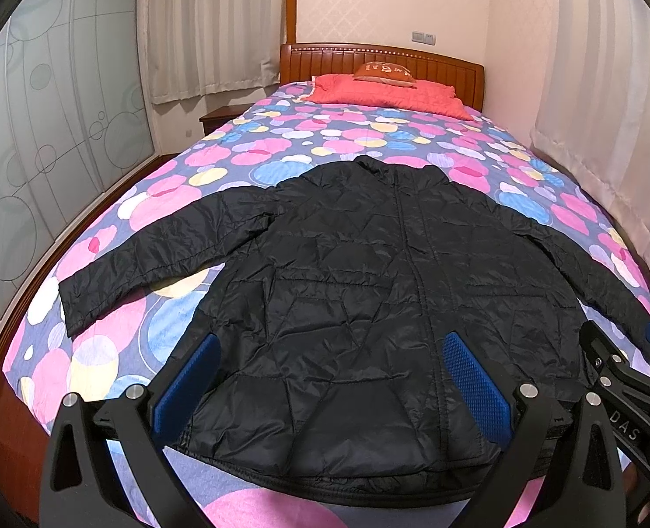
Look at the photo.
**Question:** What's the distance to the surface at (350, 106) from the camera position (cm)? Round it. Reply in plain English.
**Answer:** The surface at (350, 106) has a depth from the camera of 120 cm.

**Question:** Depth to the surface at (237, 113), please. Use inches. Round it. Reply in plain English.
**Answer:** The surface at (237, 113) has a depth from the camera of 61 in.

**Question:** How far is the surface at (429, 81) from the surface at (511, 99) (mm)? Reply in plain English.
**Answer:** The straight-line distance between the surface at (429, 81) and the surface at (511, 99) is 579 mm.

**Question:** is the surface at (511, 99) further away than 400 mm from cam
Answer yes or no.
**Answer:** Yes

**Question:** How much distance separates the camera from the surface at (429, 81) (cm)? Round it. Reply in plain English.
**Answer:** The estimated depth of the surface at (429, 81) from the camera is 138 cm.

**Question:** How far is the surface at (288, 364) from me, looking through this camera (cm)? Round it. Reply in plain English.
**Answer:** Measured from the camera, the surface at (288, 364) is 24 cm away.

